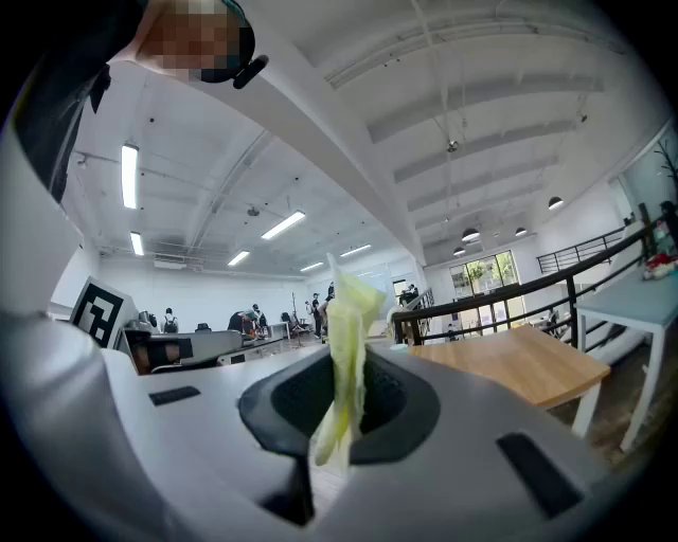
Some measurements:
The surface at (320, 215) nearer to the lens than the surface at (275, 229)? Return a boolean.
false
Can you tell how far the surface at (304, 277) is from the camera?
6.29 m
Quick one: depth of the surface at (485, 208)?
3.88 m
What's the range from the camera to the surface at (403, 235)?
2.86 m
Can you tell how far the surface at (356, 390) is from the camera?
0.07 m
